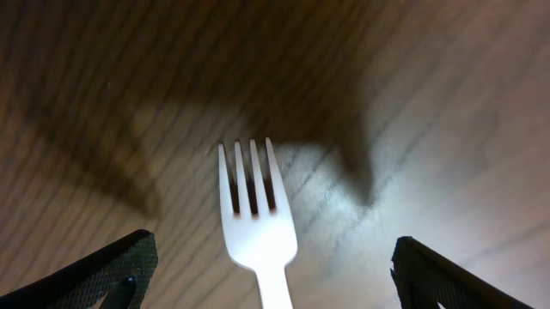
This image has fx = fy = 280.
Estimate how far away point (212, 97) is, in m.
0.083
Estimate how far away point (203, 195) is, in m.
0.099
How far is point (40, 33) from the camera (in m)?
0.073
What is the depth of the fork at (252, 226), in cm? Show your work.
Real size ≈ 2.5 cm
Edges: (224, 231), (292, 220)
Size in pixels = √((292 - 224)² + (231 - 220)²) = 69 px
Depth = focal length × real size / size in pixels = 280 × 2.5 / 69 = 10.1 cm
